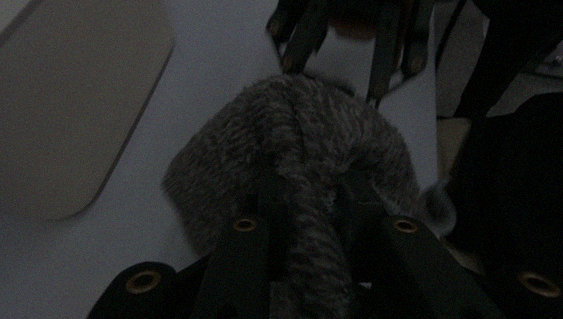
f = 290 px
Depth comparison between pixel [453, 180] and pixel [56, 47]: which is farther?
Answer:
Pixel [453, 180]
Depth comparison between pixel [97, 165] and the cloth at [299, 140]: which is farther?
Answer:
Pixel [97, 165]
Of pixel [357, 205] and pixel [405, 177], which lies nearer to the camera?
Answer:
Pixel [357, 205]
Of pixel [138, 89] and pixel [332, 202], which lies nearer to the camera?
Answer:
Pixel [332, 202]
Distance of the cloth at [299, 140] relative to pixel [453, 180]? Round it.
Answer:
36 cm
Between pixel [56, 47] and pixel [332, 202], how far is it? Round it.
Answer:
22 cm
